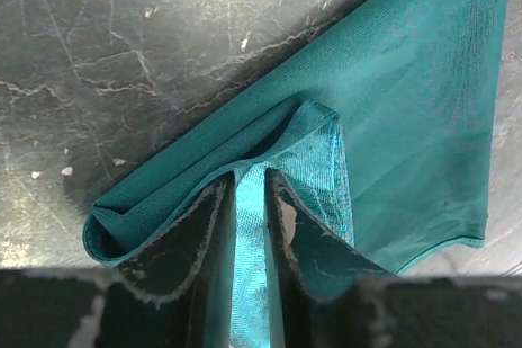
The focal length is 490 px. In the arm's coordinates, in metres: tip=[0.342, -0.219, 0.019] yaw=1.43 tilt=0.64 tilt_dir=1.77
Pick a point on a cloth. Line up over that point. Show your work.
Cloth: pixel (367, 116)
Going straight down, the gripper lands at: (230, 160)
Offset right in the picture ≈ 0.056 m
Offset up in the picture ≈ -0.004 m
Picture right, in the arm's axes = (cos(yaw), sin(yaw)) = (cos(1.43), sin(1.43)) = (0.140, 0.990)
Picture up, in the arm's axes = (-sin(yaw), cos(yaw)) = (-0.990, 0.140)
Move = offset right × picture right + offset up × picture up = 0.056 × (0.140, 0.990) + (-0.004) × (-0.990, 0.140) = (0.012, 0.055) m
New position = tip + move = (0.342, -0.219) + (0.012, 0.055) = (0.354, -0.164) m
Distance to move = √(0.012² + 0.055²) = 0.056 m
Lined up already (within 0.02 m)? 0.056 ≥ 0.02, so no
